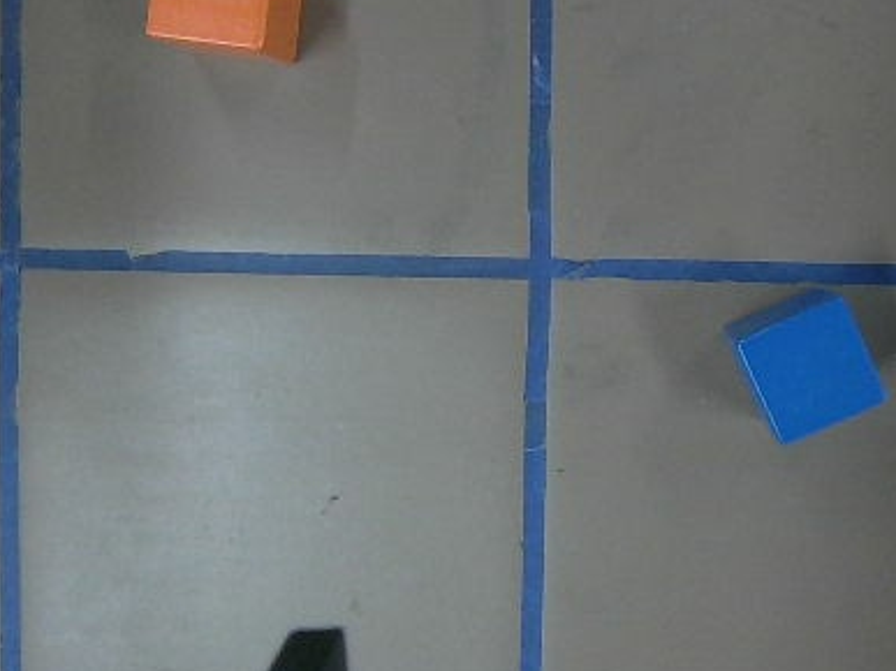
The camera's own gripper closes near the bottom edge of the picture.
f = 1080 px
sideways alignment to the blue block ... Right: 76 mm.
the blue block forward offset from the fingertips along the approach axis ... 290 mm.
